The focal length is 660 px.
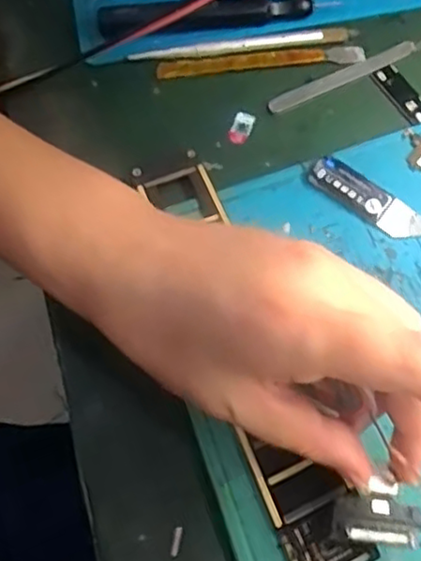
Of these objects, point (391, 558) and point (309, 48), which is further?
point (309, 48)

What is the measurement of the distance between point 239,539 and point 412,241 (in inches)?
6.02

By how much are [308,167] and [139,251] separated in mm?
127

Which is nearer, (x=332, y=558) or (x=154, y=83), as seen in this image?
(x=332, y=558)

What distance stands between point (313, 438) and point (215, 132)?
17.3 centimetres

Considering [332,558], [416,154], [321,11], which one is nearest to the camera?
[332,558]

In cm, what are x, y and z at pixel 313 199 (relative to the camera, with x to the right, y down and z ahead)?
(5.3, -4.1, 32.9)

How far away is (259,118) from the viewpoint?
1.160 ft

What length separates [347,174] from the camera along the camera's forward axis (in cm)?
33.0

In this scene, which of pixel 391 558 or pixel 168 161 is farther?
pixel 168 161

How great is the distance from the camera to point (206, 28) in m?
0.371

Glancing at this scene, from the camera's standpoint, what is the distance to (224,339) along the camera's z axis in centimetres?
22.1

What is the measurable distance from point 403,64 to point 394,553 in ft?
0.828

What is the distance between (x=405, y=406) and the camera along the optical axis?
0.243 m

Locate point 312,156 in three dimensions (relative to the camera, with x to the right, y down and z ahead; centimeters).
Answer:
(5.4, -6.6, 33.8)

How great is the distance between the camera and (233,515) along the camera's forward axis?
280 millimetres

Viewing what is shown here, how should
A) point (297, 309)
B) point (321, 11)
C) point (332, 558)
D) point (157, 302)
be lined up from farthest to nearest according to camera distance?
point (321, 11)
point (332, 558)
point (157, 302)
point (297, 309)

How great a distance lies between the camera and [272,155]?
34.5 cm

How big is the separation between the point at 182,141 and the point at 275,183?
0.178ft

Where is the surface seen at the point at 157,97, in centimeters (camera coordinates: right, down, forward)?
(-2.9, -10.1, 35.8)

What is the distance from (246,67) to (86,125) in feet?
0.311

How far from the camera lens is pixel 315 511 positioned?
0.902 ft

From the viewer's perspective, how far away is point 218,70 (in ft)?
1.207
